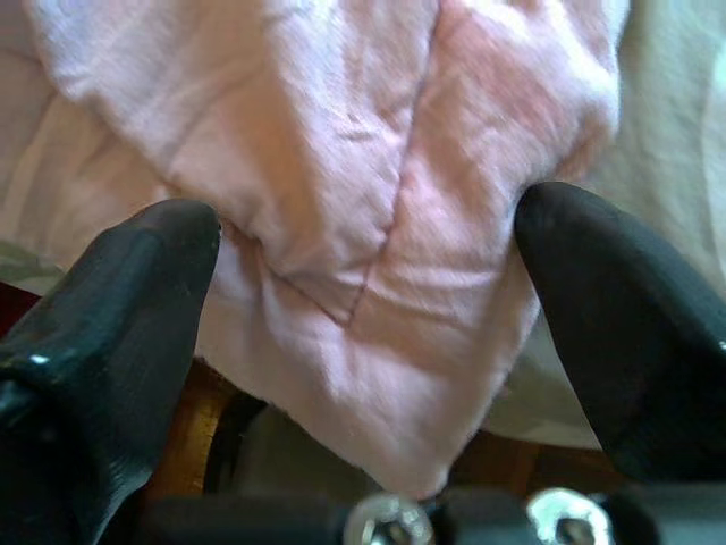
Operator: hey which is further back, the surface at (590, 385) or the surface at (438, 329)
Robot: The surface at (438, 329).
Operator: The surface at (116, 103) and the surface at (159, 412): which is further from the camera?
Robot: The surface at (116, 103).
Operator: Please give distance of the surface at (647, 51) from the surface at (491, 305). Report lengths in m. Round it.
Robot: 0.06 m.
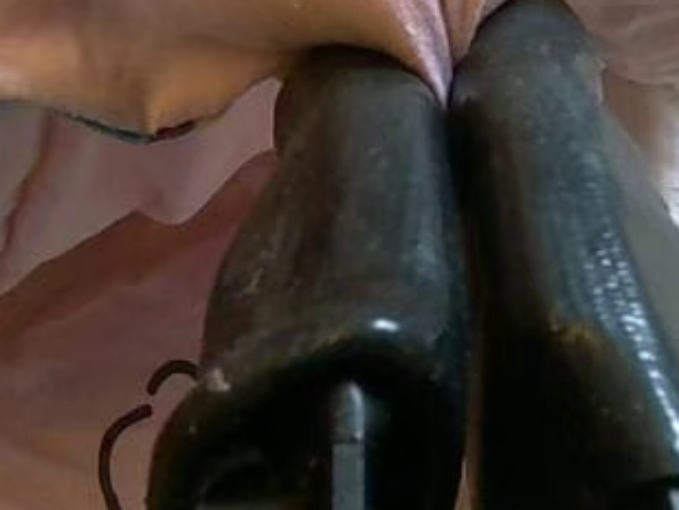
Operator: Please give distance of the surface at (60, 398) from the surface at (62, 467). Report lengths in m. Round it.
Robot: 0.02 m.
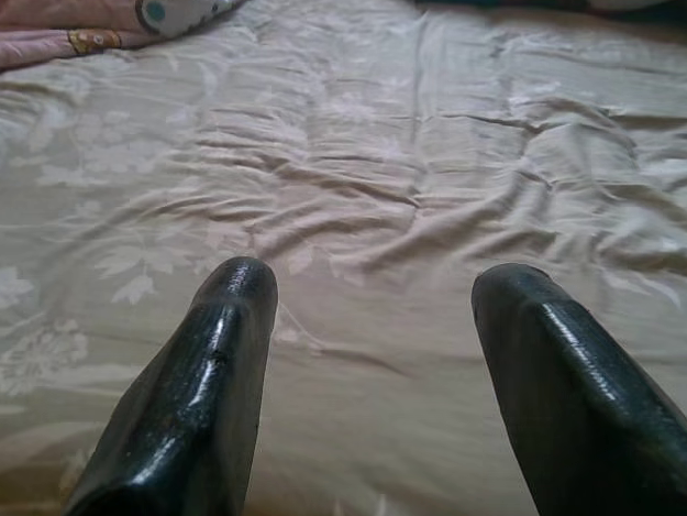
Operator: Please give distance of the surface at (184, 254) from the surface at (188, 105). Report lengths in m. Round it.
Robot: 0.28 m.
